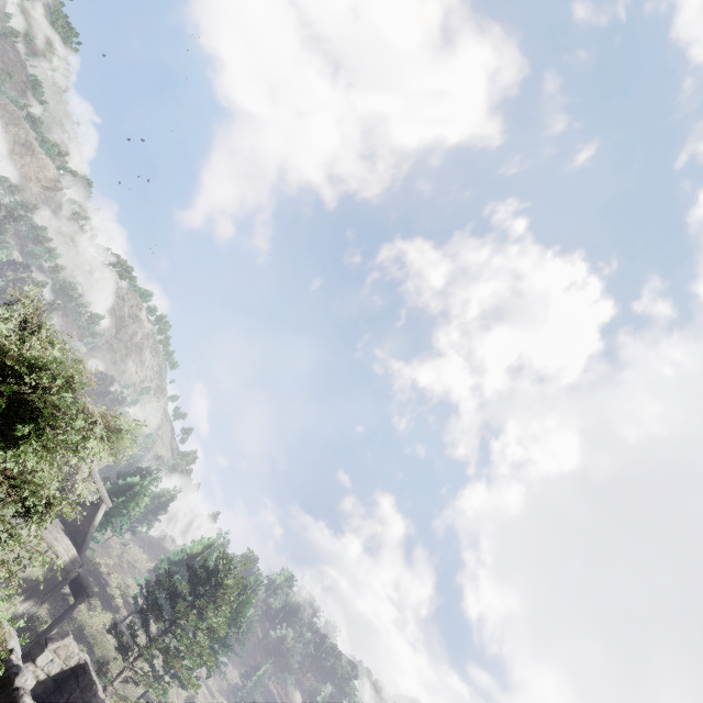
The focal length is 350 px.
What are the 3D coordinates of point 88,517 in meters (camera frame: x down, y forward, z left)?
(11.63, 24.56, 18.38)

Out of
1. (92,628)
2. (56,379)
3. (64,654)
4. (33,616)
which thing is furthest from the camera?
(92,628)

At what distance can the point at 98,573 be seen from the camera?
40.6 meters

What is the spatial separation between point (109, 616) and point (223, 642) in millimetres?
16698

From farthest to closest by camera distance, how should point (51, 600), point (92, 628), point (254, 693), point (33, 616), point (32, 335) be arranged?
point (254, 693) > point (92, 628) > point (51, 600) > point (33, 616) > point (32, 335)

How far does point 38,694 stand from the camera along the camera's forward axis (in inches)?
425

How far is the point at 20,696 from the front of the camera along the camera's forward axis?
20.6 feet

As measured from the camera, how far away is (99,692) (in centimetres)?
1088

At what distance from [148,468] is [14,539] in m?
41.5

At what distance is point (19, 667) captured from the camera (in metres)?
6.69

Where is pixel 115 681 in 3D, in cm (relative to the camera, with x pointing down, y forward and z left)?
(1816, 1934, 1297)

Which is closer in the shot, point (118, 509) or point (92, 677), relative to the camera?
point (92, 677)

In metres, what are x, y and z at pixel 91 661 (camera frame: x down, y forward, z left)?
(22.26, 25.22, 18.64)

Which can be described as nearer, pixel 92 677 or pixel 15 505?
pixel 15 505

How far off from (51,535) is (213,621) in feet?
34.8

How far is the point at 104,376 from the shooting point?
79.7 meters

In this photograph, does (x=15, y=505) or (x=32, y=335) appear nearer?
(x=15, y=505)

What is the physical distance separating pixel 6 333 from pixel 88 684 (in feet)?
39.6

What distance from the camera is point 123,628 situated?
36656 mm

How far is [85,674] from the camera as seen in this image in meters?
11.3

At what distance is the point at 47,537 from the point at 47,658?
11.7 m

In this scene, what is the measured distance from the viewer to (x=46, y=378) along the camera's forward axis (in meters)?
4.97

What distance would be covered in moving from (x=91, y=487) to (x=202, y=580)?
10.9 metres
